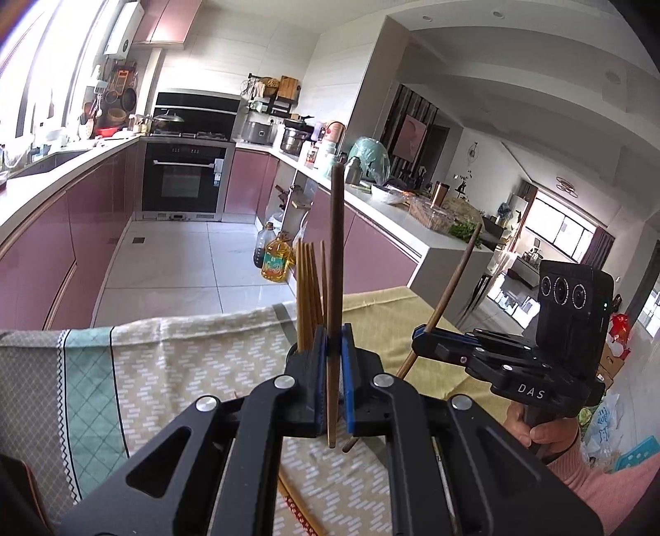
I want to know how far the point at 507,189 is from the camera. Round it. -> 5.1 m
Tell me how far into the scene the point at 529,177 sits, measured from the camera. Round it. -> 4.9 m
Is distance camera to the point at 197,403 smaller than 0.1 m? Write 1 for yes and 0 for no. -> 1
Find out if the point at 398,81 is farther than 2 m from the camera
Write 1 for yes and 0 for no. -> 1
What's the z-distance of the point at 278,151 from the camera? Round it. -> 2.0 m
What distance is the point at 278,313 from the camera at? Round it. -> 0.4 m
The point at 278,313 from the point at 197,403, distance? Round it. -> 0.4 m
